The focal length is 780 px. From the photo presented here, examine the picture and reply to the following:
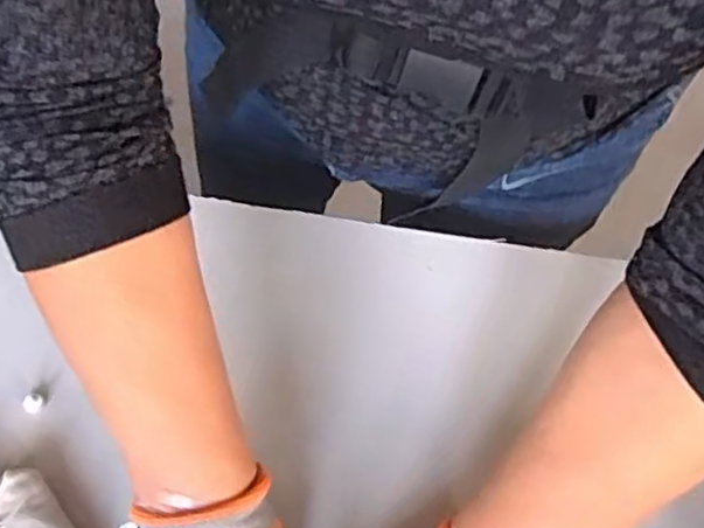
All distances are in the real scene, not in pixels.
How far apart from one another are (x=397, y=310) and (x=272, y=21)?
217mm

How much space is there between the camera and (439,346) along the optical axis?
0.52 metres

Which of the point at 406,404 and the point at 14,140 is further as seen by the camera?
the point at 406,404

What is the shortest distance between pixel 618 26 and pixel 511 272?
0.983 feet

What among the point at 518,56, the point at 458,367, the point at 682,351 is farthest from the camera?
the point at 458,367

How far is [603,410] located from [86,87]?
260mm

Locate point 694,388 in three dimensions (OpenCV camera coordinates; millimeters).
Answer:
(137, 51, 321)

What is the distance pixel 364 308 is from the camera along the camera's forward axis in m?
0.54

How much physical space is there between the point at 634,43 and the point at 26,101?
0.725ft

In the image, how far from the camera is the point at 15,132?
30.1cm

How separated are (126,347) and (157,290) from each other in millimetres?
28

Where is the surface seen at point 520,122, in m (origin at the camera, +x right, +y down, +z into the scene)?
(0.085, -0.072, 0.410)

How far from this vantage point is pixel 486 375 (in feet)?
1.68

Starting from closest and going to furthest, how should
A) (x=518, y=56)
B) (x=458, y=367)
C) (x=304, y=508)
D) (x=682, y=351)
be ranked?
(x=518, y=56) < (x=682, y=351) < (x=304, y=508) < (x=458, y=367)

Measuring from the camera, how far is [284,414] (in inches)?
19.53

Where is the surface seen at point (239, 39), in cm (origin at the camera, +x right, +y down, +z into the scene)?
(-6.3, -12.5, 43.5)

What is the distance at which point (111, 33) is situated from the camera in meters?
0.30

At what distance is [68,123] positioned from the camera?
1.008 ft

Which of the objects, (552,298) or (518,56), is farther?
(552,298)

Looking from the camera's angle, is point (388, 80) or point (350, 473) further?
point (350, 473)

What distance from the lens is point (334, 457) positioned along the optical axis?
1.591 feet

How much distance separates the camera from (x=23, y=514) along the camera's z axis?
423mm

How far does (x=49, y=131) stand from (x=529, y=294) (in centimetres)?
34.3
